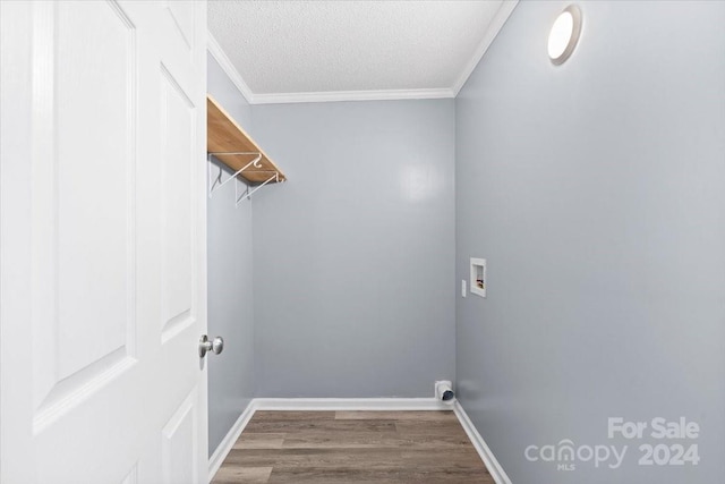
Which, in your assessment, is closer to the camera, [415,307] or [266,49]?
[266,49]

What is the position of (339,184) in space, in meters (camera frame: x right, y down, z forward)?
(-0.18, -0.44, 2.70)

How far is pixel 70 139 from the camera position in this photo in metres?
0.47

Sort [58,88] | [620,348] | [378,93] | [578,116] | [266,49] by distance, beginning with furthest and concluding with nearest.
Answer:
[378,93] > [266,49] > [578,116] > [620,348] > [58,88]

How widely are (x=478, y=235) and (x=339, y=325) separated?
4.02ft

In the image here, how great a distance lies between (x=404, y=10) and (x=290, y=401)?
2641 mm

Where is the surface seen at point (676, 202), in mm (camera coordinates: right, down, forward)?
(734, -93, 835)

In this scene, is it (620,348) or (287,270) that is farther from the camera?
(287,270)

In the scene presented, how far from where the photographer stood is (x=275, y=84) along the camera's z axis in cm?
253

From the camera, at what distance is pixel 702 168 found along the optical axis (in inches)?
30.5

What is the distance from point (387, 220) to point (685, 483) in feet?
6.79

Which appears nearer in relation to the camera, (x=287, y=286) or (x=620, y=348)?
(x=620, y=348)

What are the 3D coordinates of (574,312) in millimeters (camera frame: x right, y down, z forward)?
(733, 242, 1233)

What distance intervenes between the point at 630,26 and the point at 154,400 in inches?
57.5

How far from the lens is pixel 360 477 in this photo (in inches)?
75.1

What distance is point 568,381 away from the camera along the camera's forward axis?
1.27 m

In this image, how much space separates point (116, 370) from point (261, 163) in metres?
1.75

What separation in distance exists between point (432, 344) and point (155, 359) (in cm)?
225

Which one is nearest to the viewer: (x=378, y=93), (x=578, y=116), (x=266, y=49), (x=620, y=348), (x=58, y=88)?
(x=58, y=88)

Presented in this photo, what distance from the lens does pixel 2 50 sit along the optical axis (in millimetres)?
366

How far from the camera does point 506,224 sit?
5.85 feet

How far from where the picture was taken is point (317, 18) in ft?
6.02

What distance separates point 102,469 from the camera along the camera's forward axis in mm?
528
